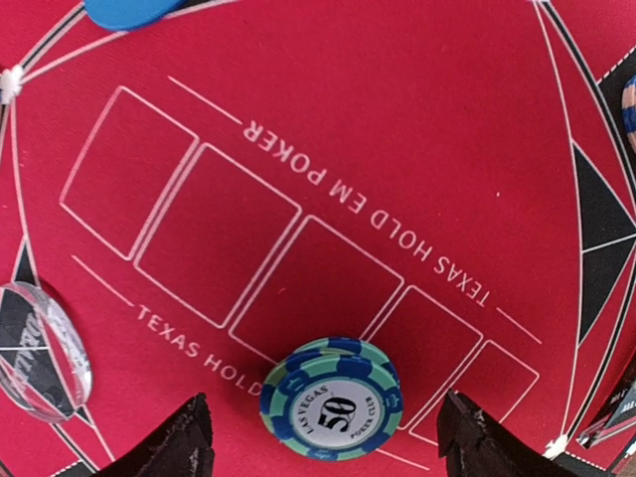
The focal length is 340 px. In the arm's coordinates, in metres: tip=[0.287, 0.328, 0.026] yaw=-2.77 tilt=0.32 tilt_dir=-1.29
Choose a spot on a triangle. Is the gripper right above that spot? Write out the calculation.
Triangle: pixel (606, 223)
Going straight down, the gripper lands at: (328, 416)
Gap right in the image ≈ 0.112 m
Gap up in the image ≈ 0.057 m
Image right, in the arm's axes = (cos(yaw), sin(yaw)) = (cos(-2.77), sin(-2.77)) = (-0.932, -0.363)
Image up, in the arm's axes = (-sin(yaw), cos(yaw)) = (0.363, -0.932)
Move = gap right · image right + gap up · image up = 0.112 · (-0.932, -0.363) + 0.057 · (0.363, -0.932) = (-0.084, -0.094) m
Target = tip + move = (0.287, 0.328) + (-0.084, -0.094) = (0.203, 0.234) m
Length of the move = √((-0.084)² + (-0.094)²) = 0.126 m
Lined up (within 0.02 m)? 0.126 ≥ 0.02, so no
